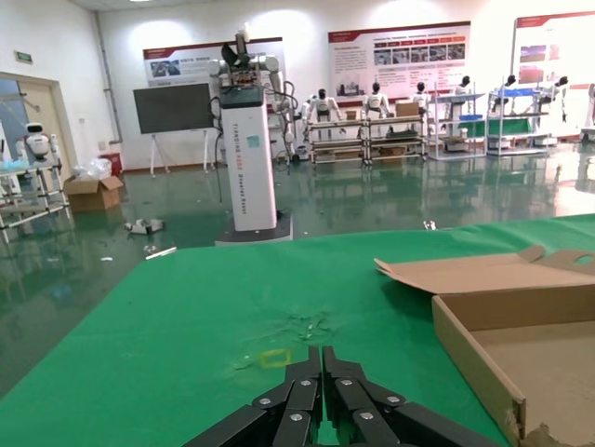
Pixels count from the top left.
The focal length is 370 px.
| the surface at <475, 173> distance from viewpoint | 476.5 centimeters |
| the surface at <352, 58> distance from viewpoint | 631.8 centimeters |
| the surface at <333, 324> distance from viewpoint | 53.3 centimeters |
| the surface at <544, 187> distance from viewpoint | 401.8 centimeters |
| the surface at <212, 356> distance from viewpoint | 48.6 centimeters |
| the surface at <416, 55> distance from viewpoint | 625.0 centimeters |
